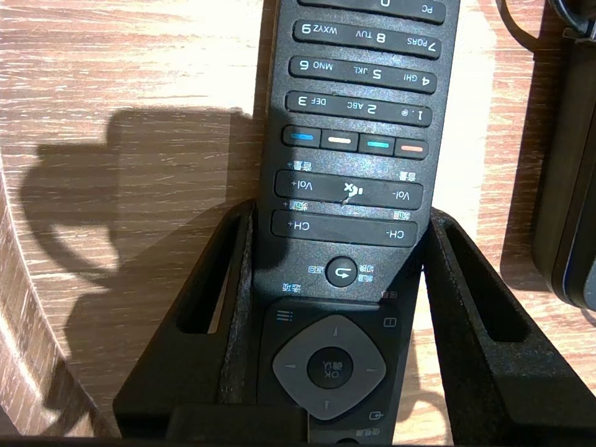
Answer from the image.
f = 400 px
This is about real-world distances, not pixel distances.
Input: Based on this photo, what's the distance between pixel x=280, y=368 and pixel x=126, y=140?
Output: 8.3 cm.
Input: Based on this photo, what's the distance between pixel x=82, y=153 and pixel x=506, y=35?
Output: 14.2 cm.
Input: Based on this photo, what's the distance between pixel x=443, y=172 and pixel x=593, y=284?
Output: 5.6 cm.
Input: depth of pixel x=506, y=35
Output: 13.5 cm.
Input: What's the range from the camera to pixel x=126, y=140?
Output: 12.6 cm.
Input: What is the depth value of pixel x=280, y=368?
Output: 9.8 cm.
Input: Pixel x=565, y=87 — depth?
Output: 13.3 cm.
